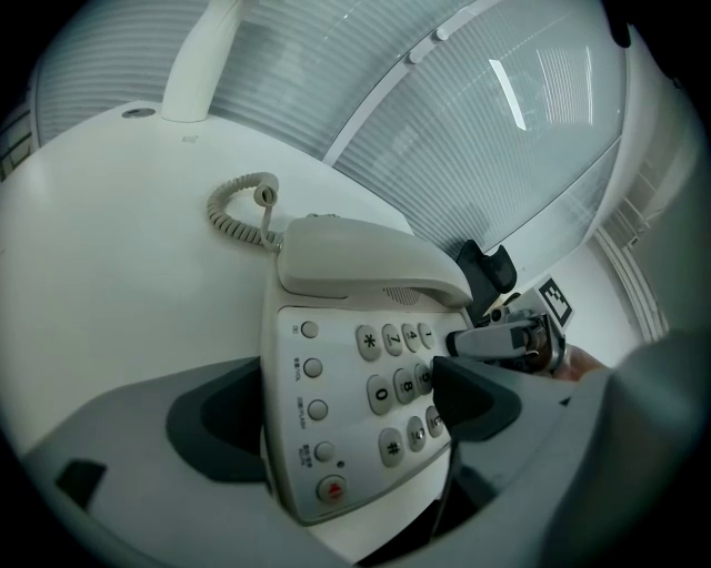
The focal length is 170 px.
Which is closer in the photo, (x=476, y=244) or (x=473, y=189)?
(x=473, y=189)

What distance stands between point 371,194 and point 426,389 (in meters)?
0.435

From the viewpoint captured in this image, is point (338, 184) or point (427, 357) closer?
point (427, 357)

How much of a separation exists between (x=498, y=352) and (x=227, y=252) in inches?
9.01

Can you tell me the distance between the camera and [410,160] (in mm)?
406

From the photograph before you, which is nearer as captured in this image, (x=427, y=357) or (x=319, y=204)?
(x=427, y=357)

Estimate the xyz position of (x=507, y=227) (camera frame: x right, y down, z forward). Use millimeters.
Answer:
(846, -308, 728)

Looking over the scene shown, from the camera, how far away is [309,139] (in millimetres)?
319

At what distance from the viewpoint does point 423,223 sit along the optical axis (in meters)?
0.626

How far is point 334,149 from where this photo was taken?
0.344 meters

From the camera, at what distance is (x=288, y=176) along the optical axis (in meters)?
0.225

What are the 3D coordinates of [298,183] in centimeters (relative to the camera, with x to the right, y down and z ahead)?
(-9.1, -15.6, 23.2)

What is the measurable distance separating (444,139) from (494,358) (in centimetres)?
55.0

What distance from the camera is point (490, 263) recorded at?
0.745 metres

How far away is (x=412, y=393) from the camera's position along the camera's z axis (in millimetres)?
85

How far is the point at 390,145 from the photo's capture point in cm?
36.6

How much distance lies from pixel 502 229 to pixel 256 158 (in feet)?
3.636

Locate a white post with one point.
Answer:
[200, 67]
